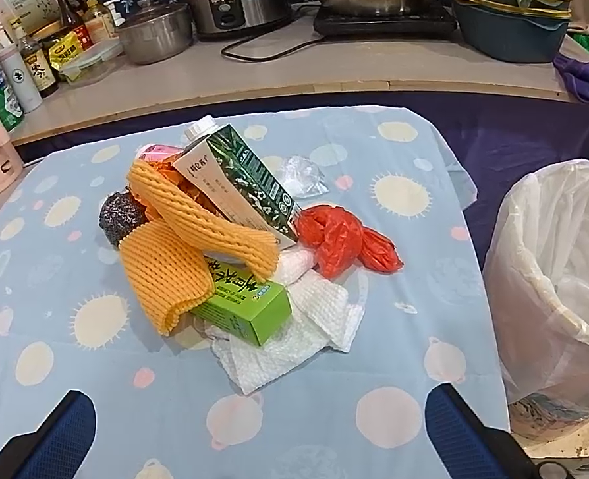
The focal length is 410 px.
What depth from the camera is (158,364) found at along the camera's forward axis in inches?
12.16

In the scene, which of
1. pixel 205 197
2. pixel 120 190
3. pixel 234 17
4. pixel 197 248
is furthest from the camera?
pixel 234 17

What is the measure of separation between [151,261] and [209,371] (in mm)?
102

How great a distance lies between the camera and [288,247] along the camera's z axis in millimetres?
363

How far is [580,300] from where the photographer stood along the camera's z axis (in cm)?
45.6

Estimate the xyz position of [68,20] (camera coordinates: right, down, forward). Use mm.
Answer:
(-632, -654, 918)

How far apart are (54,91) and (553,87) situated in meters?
1.14

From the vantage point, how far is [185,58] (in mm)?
815

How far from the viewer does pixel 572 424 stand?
1.162 feet

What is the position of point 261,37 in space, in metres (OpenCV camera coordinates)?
(-0.064, -0.458, 0.834)

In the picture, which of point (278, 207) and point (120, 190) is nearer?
point (278, 207)

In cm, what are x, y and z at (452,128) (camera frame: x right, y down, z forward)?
(29.3, -20.6, 68.9)

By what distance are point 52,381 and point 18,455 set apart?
0.30m

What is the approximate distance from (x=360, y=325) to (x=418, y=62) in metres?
0.49

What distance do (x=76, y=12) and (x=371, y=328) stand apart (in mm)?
1187

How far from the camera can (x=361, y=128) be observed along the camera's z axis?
0.52m

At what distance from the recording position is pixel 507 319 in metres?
0.32

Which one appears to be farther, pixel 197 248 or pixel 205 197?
pixel 205 197

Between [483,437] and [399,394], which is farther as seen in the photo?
[399,394]

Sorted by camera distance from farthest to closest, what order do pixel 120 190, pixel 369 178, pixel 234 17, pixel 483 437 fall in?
1. pixel 234 17
2. pixel 120 190
3. pixel 369 178
4. pixel 483 437

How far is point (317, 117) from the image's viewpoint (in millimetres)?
559

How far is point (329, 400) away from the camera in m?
0.27

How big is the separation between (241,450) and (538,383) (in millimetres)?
261
